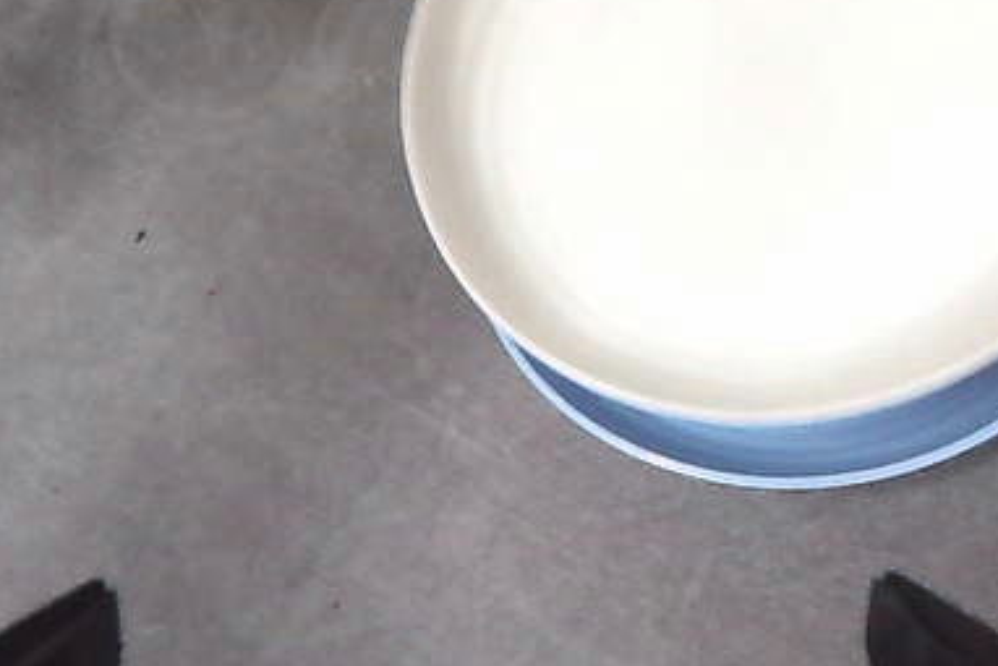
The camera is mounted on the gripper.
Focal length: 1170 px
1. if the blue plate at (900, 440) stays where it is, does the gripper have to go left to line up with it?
No.
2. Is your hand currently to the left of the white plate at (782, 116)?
Yes.
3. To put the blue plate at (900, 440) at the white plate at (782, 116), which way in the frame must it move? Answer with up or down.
Up.
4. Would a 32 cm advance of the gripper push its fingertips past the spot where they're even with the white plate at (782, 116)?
Yes.
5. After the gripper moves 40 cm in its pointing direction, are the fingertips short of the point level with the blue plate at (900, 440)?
No.
